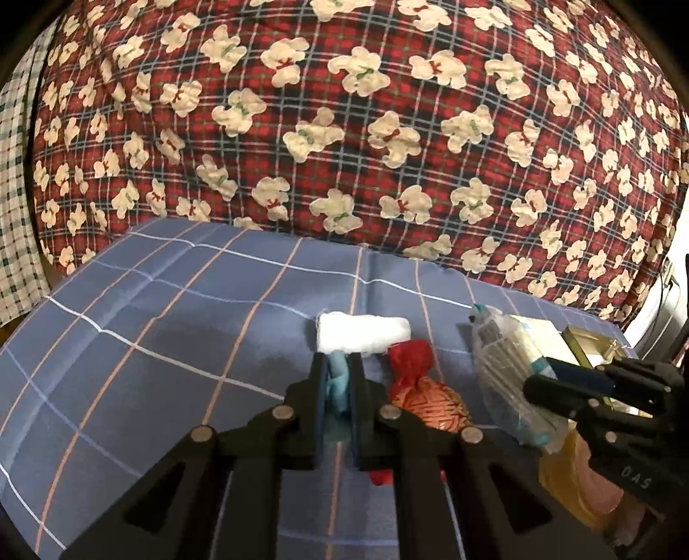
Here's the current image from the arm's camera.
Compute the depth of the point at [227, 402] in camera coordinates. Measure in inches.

About 6.3 inches.

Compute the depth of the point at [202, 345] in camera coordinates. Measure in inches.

About 7.6 inches.

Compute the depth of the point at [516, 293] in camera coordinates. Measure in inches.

About 15.9 inches.

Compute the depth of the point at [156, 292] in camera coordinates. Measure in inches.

About 9.1 inches.

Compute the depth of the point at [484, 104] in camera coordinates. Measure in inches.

About 9.4 inches.

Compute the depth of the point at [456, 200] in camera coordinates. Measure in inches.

About 13.2 inches.

